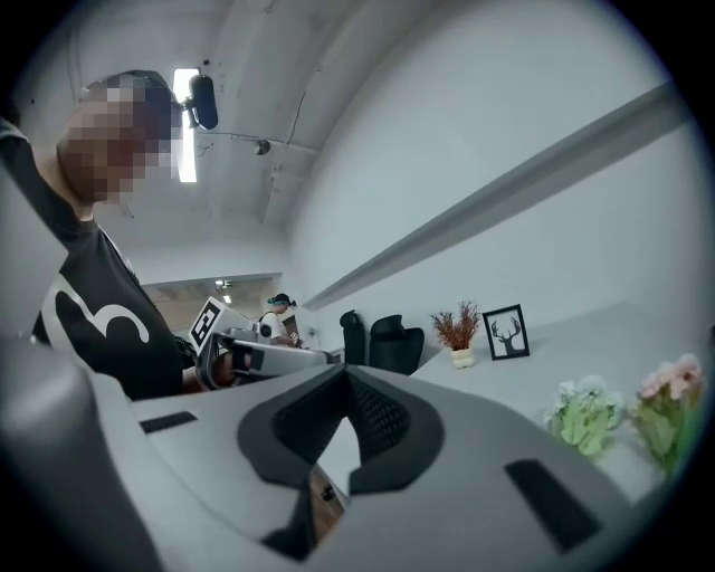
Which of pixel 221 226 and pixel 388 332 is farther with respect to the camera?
pixel 221 226

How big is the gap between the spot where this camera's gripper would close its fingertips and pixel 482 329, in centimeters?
96.9

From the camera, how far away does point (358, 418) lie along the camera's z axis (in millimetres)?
89

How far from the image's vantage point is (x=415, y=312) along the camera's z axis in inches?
46.32

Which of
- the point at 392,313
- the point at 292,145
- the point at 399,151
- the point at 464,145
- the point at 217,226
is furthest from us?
the point at 217,226

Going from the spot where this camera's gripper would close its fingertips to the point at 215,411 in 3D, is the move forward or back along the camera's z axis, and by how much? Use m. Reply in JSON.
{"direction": "back", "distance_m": 0.060}

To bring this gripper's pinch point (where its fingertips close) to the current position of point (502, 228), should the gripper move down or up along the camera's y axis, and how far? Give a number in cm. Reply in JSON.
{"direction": "up", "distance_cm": 34.3}

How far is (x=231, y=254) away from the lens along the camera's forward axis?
2.341m

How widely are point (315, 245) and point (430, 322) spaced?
1.544 metres

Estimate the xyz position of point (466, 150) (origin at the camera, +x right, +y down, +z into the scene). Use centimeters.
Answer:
(58.5, -68.1, 62.3)

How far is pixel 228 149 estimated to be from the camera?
53.34 inches

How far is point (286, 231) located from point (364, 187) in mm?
2082

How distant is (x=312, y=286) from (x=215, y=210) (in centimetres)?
207.4

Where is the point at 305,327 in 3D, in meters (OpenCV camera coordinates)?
(-0.752, 0.723, 2.705)

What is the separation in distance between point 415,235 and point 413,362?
2.594 ft

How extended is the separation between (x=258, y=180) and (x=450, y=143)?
240.4 cm

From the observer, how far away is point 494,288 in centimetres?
74.6

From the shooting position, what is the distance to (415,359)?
36.38 inches

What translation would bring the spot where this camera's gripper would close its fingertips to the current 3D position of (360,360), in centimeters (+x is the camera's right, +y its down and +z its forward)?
(9.2, 63.7, 134.8)

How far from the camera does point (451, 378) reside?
21.58 inches

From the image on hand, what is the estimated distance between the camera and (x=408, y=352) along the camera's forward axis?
987mm

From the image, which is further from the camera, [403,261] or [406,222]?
[403,261]

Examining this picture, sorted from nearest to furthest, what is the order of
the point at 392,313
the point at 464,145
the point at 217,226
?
the point at 464,145 → the point at 392,313 → the point at 217,226

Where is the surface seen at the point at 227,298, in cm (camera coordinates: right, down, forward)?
(-352.4, 41.5, 419.8)

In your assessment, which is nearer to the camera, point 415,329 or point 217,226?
point 415,329

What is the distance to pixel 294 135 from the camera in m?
1.433

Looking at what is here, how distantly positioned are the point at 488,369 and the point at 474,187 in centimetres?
80.5
